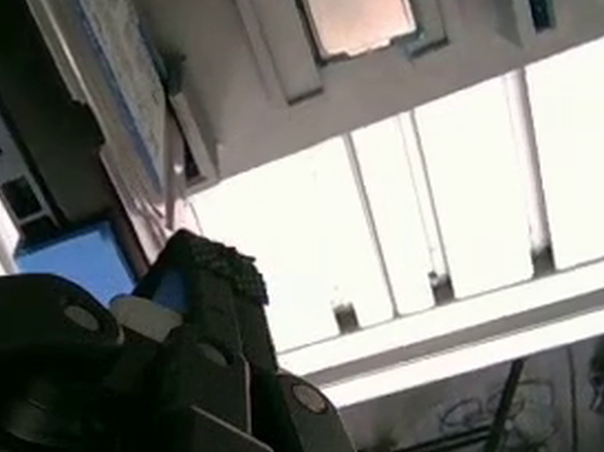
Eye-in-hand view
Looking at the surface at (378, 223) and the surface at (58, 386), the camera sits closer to the surface at (58, 386).
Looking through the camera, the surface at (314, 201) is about 13.7 inches away.
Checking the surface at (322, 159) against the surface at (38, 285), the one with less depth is the surface at (38, 285).
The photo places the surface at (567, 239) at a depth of 14.4 inches.
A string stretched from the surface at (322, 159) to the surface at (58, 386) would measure 9.6 inches.
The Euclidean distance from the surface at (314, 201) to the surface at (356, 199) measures 0.6 inches.
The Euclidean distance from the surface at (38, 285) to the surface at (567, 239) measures 11.5 inches.
